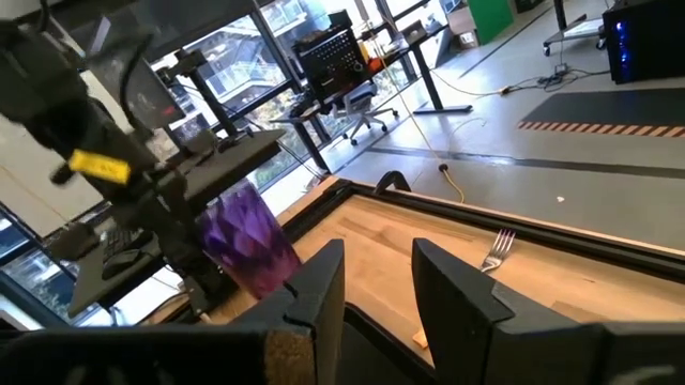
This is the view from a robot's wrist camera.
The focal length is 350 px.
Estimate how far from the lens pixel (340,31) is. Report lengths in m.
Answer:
~2.36 m
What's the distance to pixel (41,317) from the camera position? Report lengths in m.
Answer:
~2.97 m
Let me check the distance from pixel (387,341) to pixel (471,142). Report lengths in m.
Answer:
~2.49 m
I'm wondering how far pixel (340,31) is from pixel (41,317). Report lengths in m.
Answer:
~3.44 m
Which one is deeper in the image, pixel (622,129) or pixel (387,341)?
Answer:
pixel (622,129)
